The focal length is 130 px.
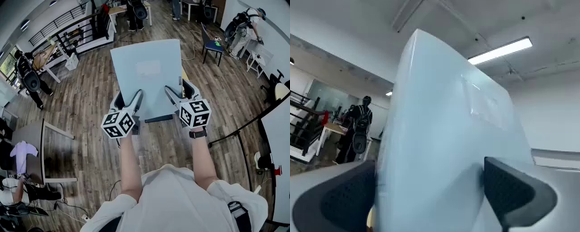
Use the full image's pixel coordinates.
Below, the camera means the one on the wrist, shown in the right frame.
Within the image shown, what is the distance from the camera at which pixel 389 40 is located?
281.9 centimetres

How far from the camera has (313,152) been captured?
2.377 metres

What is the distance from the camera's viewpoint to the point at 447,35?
9.300ft

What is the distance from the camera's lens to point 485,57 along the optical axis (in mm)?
2274

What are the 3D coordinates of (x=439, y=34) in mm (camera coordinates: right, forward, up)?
(101, 2866, 1943)

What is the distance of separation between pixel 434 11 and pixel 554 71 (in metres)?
3.073

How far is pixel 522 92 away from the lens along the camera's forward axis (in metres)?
3.110

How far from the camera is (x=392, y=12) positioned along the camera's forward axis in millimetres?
2453

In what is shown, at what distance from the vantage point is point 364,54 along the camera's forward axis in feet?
8.333

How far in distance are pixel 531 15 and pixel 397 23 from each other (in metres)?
2.849

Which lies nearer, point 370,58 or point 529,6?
point 529,6

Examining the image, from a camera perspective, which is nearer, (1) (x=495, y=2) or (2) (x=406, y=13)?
(1) (x=495, y=2)

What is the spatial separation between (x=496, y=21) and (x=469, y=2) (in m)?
0.644

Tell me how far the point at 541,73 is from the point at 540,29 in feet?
3.966

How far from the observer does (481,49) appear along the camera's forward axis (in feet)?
9.639

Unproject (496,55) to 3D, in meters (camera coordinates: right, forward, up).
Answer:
(1.109, 2.139, 1.066)
